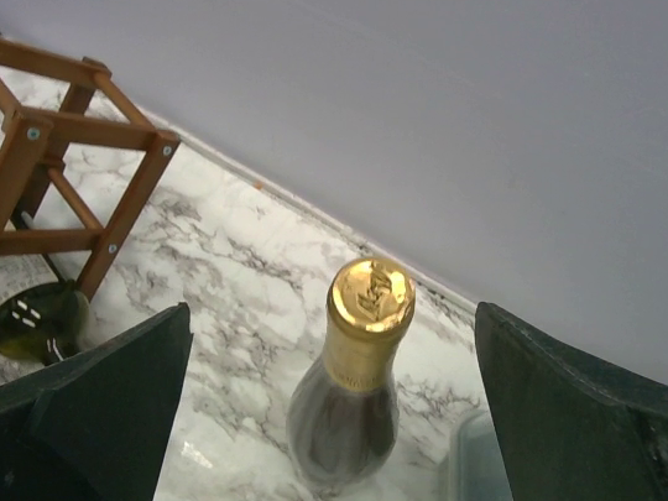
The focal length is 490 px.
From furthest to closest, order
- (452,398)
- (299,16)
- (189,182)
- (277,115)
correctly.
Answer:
(189,182) > (277,115) > (452,398) > (299,16)

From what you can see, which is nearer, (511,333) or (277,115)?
(511,333)

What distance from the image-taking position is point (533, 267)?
1.432 feet

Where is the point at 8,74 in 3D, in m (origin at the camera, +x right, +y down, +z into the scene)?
(-0.437, -0.236, 0.659)

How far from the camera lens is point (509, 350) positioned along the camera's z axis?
113 millimetres

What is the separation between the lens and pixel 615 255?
37.3cm

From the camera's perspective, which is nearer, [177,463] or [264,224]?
[177,463]

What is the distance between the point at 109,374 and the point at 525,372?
0.09 m

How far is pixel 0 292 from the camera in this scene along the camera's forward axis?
374 mm

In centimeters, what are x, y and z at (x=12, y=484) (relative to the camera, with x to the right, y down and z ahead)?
(-4.8, 3.5, 7.4)

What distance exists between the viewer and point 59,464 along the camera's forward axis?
0.09m

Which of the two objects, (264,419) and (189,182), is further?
(189,182)

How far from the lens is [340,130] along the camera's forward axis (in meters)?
0.46

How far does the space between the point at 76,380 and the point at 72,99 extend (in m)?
0.44

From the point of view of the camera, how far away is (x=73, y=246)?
41.4 cm

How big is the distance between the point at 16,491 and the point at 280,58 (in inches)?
16.33

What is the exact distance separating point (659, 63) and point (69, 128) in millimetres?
372

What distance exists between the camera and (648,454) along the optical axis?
2.32 inches

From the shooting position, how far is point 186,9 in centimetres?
45.9

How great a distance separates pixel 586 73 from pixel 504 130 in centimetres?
7.3

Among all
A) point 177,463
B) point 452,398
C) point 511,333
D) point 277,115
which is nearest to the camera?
point 511,333

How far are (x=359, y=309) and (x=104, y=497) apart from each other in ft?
0.27

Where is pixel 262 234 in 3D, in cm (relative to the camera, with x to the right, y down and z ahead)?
(-7.9, -1.8, 54.8)
